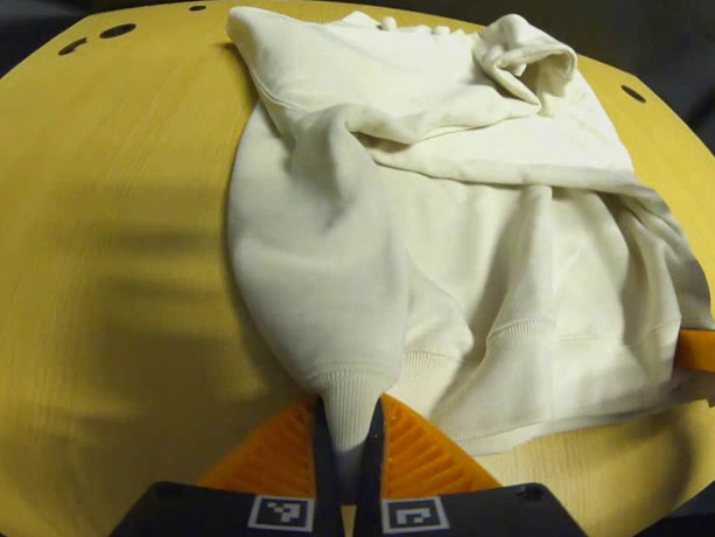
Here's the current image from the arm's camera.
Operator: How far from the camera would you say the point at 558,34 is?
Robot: Maybe 463 mm.
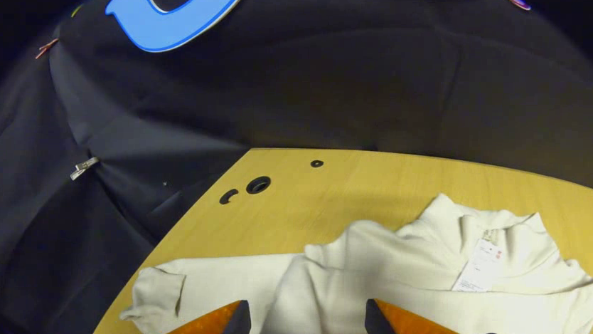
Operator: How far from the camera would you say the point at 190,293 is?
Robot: Maybe 254 mm.
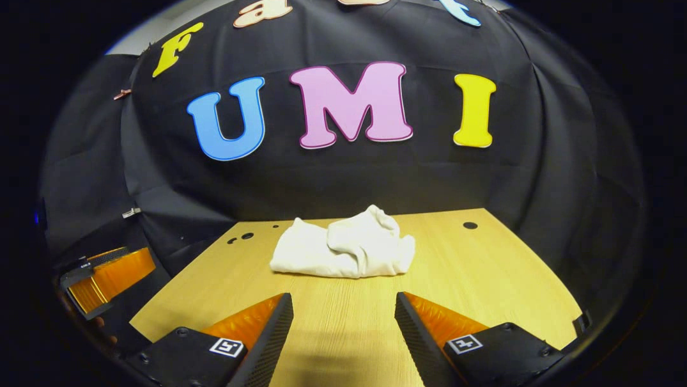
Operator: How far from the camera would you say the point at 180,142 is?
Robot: Maybe 596 mm.
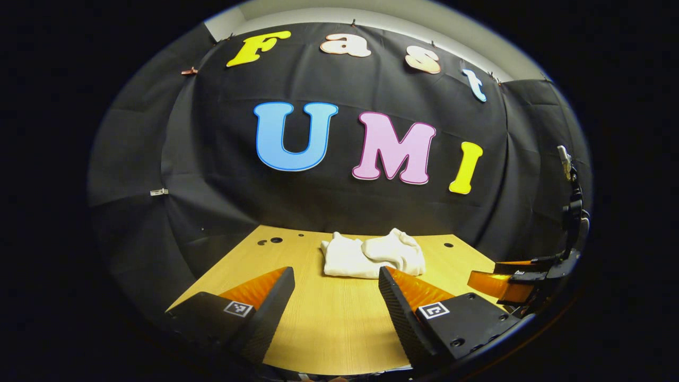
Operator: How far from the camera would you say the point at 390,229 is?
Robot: Maybe 801 mm.
